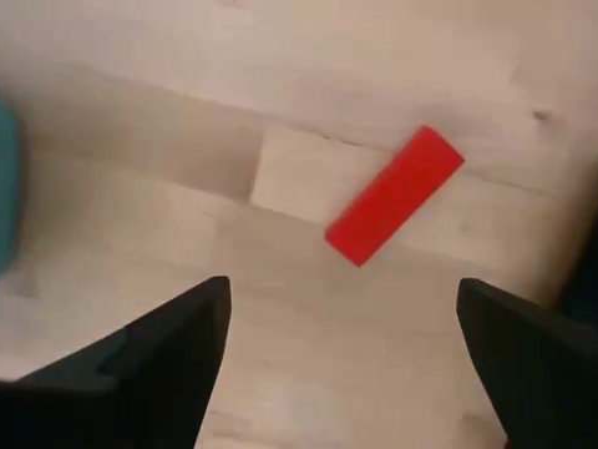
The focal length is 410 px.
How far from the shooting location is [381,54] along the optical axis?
188 mm

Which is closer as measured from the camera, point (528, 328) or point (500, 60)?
point (528, 328)

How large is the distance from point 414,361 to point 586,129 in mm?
150

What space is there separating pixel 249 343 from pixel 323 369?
0.05 meters

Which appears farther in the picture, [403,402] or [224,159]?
[403,402]

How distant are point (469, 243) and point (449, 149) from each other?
53mm

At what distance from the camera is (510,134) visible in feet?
0.62

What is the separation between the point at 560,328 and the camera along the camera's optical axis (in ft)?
0.23

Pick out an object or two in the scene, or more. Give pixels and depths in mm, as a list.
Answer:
- red block (395, 195): 196 mm

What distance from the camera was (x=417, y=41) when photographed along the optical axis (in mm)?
184

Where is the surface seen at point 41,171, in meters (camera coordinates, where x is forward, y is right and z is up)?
(0.232, -0.147, 0.030)

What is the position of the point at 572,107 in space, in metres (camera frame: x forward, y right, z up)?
(0.181, 0.128, 0.055)

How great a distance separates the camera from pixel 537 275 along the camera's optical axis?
20.6 centimetres

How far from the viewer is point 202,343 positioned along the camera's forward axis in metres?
0.08

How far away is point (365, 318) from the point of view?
0.749 feet

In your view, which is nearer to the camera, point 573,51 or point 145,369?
point 145,369

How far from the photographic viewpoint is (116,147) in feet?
0.72

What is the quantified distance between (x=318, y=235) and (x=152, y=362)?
0.524 feet
